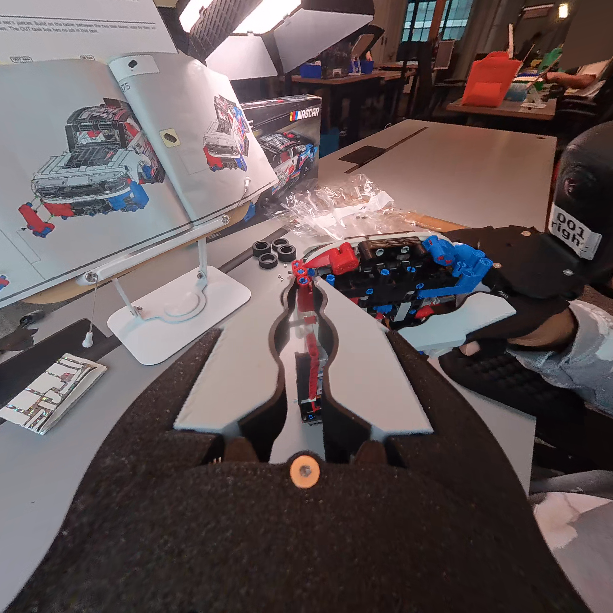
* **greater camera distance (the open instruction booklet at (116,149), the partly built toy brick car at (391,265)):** the open instruction booklet
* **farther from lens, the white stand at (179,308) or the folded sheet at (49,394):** the white stand
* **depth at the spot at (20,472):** 30.5 centimeters
